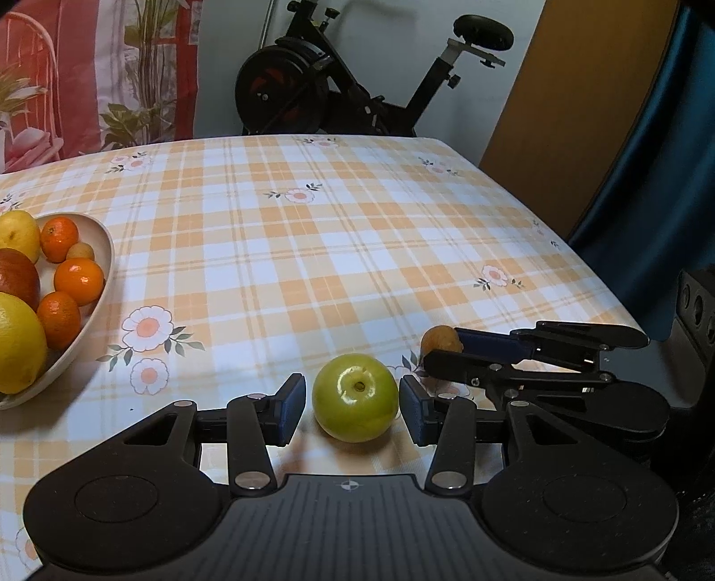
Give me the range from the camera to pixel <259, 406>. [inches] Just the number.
4.0
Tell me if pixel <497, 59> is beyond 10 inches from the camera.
yes
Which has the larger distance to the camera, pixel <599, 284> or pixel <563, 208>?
pixel <563, 208>
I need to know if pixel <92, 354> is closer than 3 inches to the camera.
no
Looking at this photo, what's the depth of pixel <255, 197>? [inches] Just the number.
12.9
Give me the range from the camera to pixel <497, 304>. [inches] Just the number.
11.5
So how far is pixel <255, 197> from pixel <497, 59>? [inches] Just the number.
39.4
